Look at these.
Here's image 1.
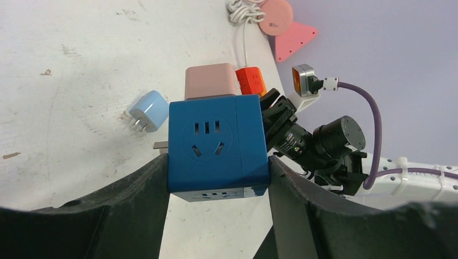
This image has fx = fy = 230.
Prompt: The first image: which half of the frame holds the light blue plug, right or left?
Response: left

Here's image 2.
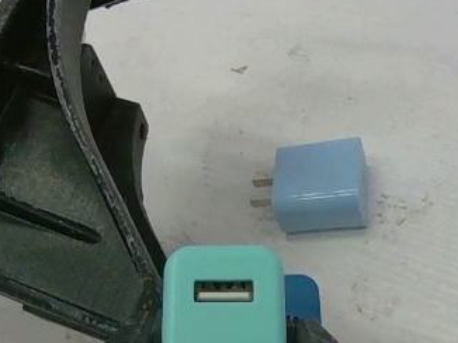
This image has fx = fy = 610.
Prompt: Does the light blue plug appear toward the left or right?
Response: right

